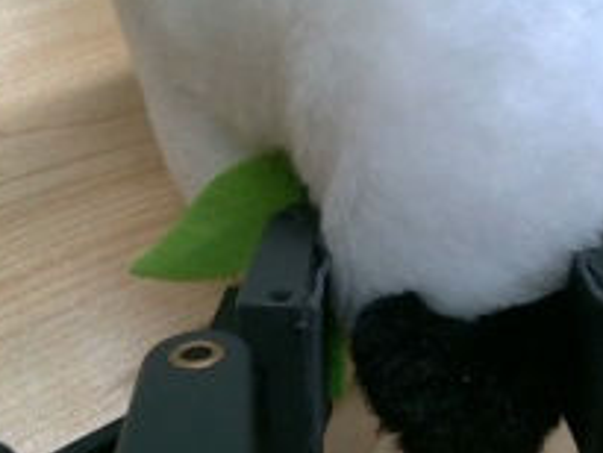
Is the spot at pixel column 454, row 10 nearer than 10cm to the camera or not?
yep
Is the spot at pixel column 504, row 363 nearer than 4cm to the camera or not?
nope
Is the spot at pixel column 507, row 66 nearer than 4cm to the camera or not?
nope
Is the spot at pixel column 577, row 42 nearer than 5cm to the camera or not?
nope
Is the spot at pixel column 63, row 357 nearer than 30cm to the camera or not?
yep
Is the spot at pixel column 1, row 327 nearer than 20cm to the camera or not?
yep
